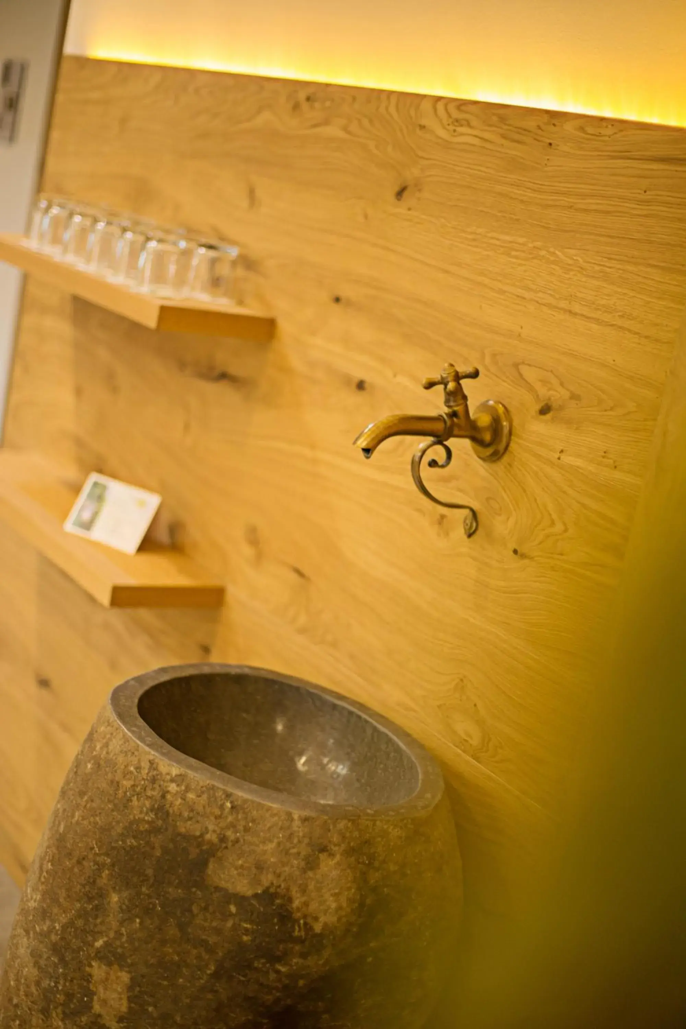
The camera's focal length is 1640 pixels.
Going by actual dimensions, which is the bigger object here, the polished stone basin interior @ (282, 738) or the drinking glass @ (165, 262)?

The polished stone basin interior

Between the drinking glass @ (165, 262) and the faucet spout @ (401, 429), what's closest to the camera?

The faucet spout

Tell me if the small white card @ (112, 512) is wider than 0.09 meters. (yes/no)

Yes

